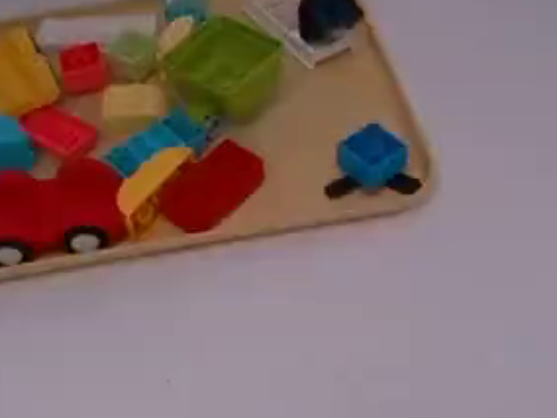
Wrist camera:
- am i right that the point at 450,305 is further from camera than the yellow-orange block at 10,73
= no
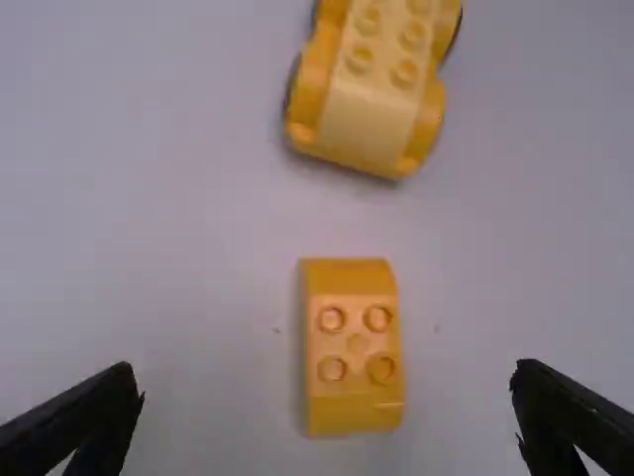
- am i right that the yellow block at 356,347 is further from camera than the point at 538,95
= no
